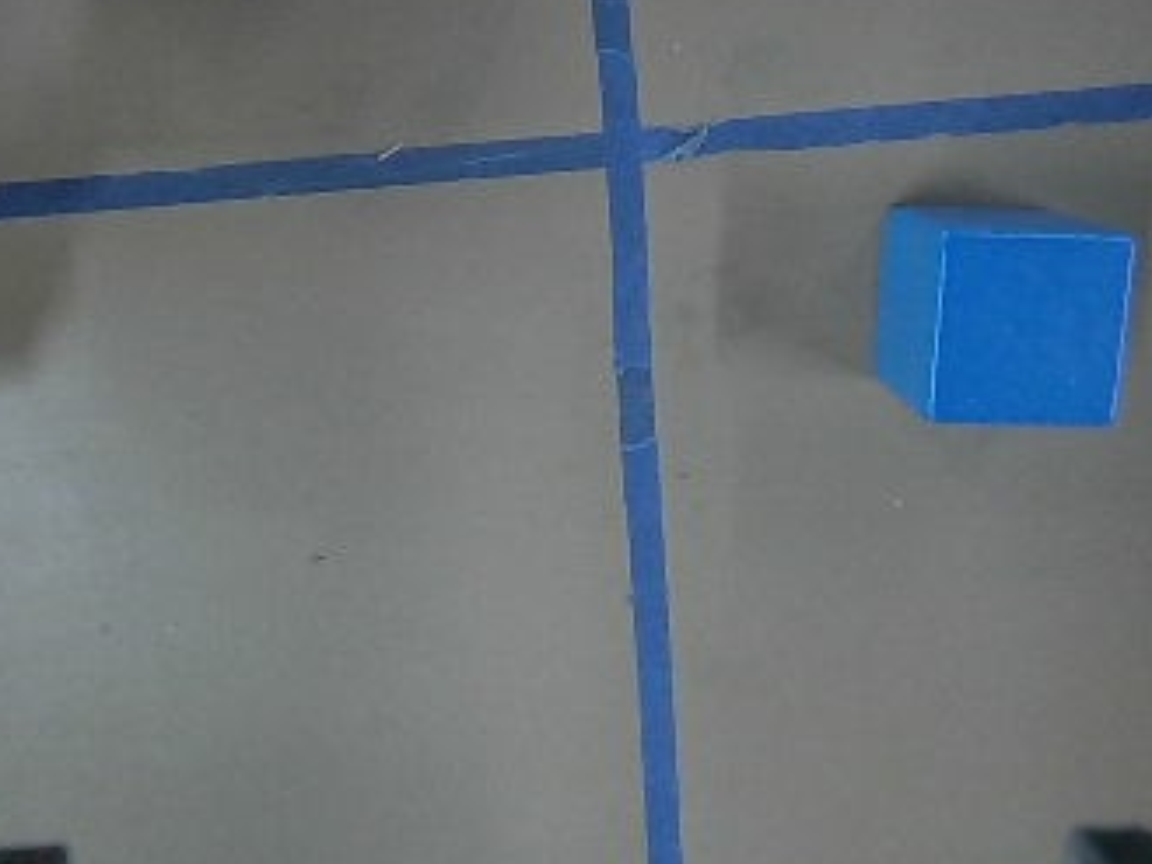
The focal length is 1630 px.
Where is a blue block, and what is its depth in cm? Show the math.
Position in the image: (1003, 330)
Endpoints: (879, 310), (1124, 321)
Apparent size = √((1124 − 879)² + (321 − 310)²) = 245 px
Physical size ≈ 6.3 cm
Distance = focal length × physical size ÷ apparent size = 1630 × 6.3 ÷ 245 = 41.9 cm
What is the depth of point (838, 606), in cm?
46.8
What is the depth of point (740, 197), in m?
0.447
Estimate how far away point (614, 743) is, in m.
0.474
